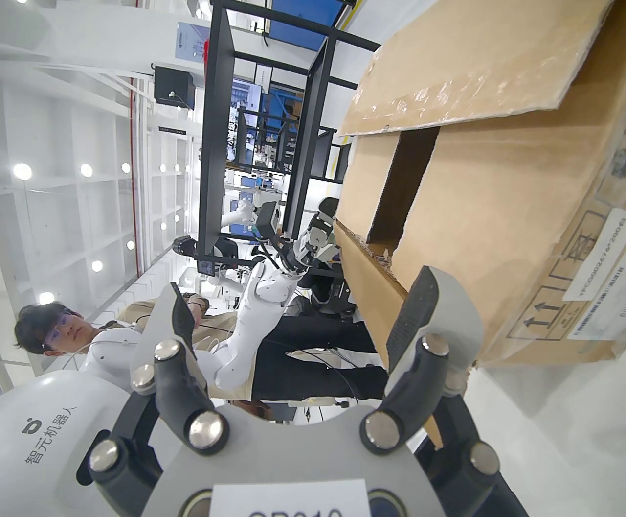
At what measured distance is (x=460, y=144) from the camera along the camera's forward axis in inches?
5.89

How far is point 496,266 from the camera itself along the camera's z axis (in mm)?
118

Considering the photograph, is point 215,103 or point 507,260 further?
point 215,103

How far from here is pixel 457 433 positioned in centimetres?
6.8

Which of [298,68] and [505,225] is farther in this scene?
[298,68]

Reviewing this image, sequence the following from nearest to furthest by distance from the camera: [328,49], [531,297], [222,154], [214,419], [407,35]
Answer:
1. [214,419]
2. [531,297]
3. [407,35]
4. [328,49]
5. [222,154]

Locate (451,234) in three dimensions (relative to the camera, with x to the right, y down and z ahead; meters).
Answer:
(0.091, -0.010, 0.149)

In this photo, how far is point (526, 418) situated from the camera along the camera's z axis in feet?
0.688

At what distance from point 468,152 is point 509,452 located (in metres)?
0.293

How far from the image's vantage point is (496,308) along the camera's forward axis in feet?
0.380

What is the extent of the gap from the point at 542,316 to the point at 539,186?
2.58 inches

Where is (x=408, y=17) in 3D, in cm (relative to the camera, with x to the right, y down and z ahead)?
(69.8, -162.7, 153.5)

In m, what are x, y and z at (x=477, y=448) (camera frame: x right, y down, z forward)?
(0.048, 0.056, 0.062)

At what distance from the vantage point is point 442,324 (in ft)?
0.250

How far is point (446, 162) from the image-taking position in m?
0.161

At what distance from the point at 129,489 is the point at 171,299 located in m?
0.062

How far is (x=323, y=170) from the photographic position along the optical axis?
1.896 metres

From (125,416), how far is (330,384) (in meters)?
0.954

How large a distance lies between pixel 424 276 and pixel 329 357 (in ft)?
3.425

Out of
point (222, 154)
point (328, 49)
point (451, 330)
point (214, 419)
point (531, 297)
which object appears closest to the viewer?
point (214, 419)

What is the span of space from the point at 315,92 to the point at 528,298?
966 mm

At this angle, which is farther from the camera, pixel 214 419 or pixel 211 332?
pixel 211 332

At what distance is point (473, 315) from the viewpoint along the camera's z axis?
7.7cm
